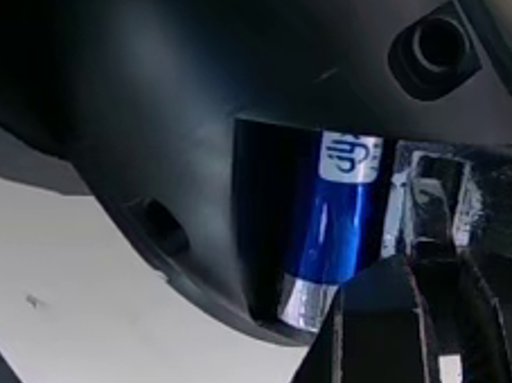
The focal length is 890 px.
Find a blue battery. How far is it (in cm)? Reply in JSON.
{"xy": [334, 208], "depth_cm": 11.7}
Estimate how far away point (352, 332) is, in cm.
8.4
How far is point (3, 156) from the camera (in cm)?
11.7
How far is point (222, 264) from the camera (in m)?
0.12
